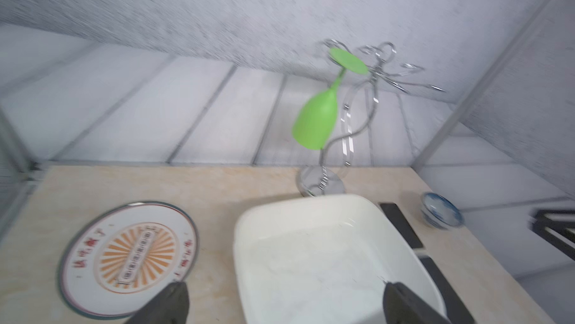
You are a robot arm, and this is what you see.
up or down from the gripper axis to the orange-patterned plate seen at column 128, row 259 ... Down.
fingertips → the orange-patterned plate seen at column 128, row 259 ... 35.4 centimetres.
